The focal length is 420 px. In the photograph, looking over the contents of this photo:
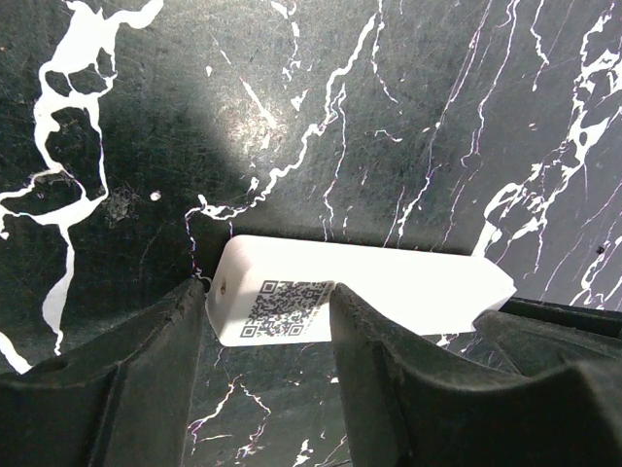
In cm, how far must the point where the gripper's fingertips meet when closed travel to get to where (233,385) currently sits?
6.8

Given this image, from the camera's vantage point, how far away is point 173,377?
0.100 m

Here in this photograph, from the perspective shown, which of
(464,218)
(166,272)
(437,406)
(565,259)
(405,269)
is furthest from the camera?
(565,259)

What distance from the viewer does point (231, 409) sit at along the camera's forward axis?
199 mm

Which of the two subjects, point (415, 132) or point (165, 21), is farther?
point (415, 132)

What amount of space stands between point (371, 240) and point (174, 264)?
0.083m

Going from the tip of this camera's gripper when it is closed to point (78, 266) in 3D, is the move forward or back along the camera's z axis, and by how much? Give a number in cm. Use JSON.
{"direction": "back", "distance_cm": 2.7}

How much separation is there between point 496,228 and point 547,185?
0.109 feet

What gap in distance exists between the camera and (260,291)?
13.4cm

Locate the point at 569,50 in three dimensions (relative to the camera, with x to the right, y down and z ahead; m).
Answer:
(0.101, -0.072, 0.174)

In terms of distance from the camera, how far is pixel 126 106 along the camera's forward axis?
4.14 inches

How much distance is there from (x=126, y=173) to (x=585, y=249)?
0.284 metres

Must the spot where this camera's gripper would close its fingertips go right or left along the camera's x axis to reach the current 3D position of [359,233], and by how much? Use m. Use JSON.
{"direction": "right", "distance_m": 0.036}

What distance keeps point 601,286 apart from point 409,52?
28.6cm

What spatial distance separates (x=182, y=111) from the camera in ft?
0.370

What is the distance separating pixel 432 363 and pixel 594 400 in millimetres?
46

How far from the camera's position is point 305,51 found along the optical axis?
12.1cm

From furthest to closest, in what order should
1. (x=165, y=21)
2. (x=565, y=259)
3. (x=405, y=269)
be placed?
(x=565, y=259)
(x=405, y=269)
(x=165, y=21)

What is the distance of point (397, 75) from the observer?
0.141 metres

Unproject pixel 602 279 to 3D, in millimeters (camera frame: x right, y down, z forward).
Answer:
(213, 34, 327)

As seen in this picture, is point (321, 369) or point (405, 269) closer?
point (405, 269)

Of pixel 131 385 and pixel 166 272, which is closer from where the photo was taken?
pixel 131 385

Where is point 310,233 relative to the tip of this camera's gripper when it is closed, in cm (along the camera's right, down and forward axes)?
(1.6, -1.9, 1.3)

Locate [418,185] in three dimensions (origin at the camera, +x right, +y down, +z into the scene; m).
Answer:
(0.043, -0.019, 0.175)

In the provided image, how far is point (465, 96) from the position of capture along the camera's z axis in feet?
0.528

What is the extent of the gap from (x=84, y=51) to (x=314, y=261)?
0.295 ft

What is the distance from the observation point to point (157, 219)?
0.416ft
